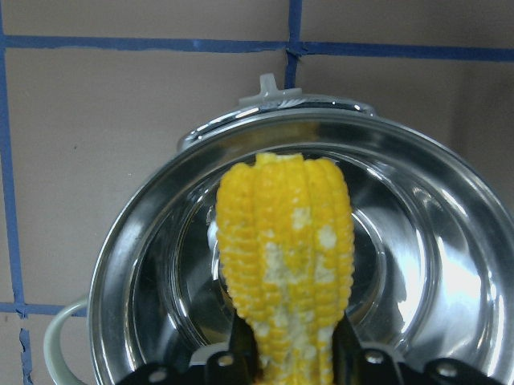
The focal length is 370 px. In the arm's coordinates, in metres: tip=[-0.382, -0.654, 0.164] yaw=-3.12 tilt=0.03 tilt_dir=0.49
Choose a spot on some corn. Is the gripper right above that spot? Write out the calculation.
Corn: at (284, 236)
Where the gripper would land: (288, 327)
Offset right in the picture ≈ -0.002 m
Offset up in the picture ≈ 0.049 m
Picture right, in the arm's axes = (cos(yaw), sin(yaw)) = (cos(-3.12), sin(-3.12)) = (-1.000, -0.022)
Picture up, in the arm's axes = (-sin(yaw), cos(yaw)) = (0.022, -1.000)
Move = offset right × picture right + offset up × picture up = -0.002 × (-1.000, -0.022) + 0.049 × (0.022, -1.000) = (0.003, -0.049) m
New position = tip + move = (-0.382, -0.654) + (0.003, -0.049) = (-0.379, -0.703) m
Length of the move = √(0.003² + (-0.049)²) = 0.049 m
Lined up (within 0.02 m)? 0.049 ≥ 0.02, so no
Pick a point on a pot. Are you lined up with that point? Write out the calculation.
Pot: at (432, 293)
Where the gripper would land: (288, 327)
Offset right in the picture ≈ 0.107 m
Offset up in the picture ≈ -0.028 m (measured in the arm's xy plane; from this camera angle, the point appears above the landing spot)
Picture right, in the arm's axes = (cos(yaw), sin(yaw)) = (cos(-3.12), sin(-3.12)) = (-1.000, -0.022)
Picture up, in the arm's axes = (-sin(yaw), cos(yaw)) = (0.022, -1.000)
Move = offset right × picture right + offset up × picture up = 0.107 × (-1.000, -0.022) + (-0.028) × (0.022, -1.000) = (-0.108, 0.026) m
New position = tip + move = (-0.382, -0.654) + (-0.108, 0.026) = (-0.490, -0.628) m
Length of the move = √((-0.108)² + 0.026²) = 0.111 m
Lined up (within 0.02 m)? 0.111 ≥ 0.02, so no
